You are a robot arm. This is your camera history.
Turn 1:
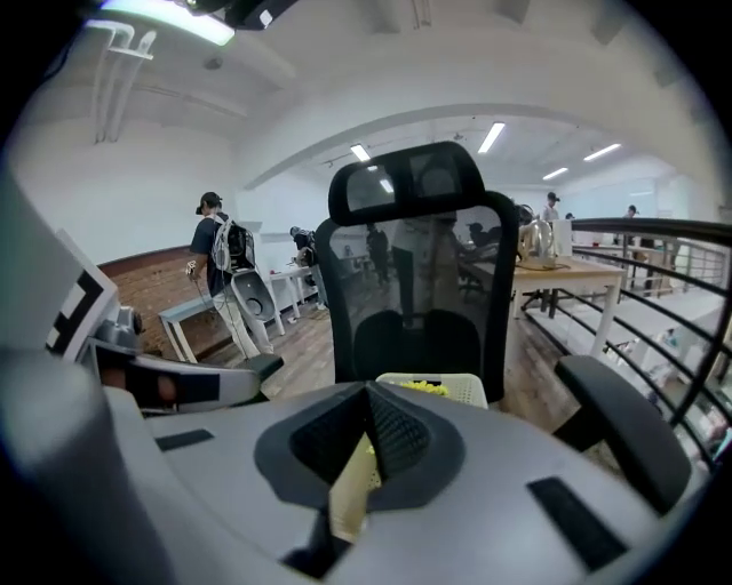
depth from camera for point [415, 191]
Estimated at 14.7 in.
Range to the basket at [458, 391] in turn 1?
The camera is 14.3 in from the basket at [458, 391] in turn 1.
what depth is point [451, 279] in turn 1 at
I'd say 14.9 in.
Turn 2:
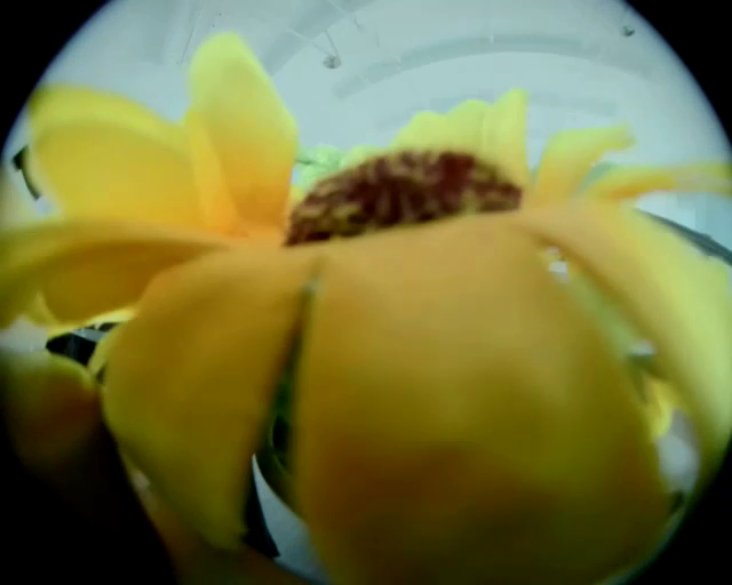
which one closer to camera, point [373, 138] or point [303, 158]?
Point [303, 158] is closest.
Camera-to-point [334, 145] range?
Point [334, 145] sits about 98.0 in away.
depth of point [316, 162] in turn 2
Somewhere near 90.9 in.
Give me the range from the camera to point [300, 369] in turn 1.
Depth: 54.8 in.
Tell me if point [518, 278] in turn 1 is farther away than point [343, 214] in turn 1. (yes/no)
Yes
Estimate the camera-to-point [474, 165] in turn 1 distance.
The camera is 11.1 in from point [474, 165] in turn 1.
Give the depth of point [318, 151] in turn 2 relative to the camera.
It's about 89.2 in away.
